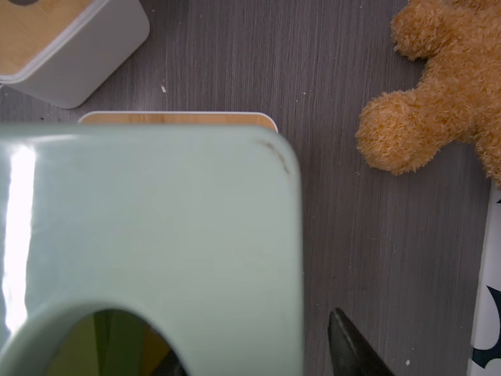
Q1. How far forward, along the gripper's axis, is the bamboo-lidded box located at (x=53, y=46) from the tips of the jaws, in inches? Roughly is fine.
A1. About 5 inches

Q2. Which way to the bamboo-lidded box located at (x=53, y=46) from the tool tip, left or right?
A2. Left

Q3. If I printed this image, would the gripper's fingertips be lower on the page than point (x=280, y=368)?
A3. No

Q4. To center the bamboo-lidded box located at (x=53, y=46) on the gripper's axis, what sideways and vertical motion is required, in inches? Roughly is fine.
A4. Left by 6 inches and up by 4 inches

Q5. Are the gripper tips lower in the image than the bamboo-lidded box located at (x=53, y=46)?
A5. Yes

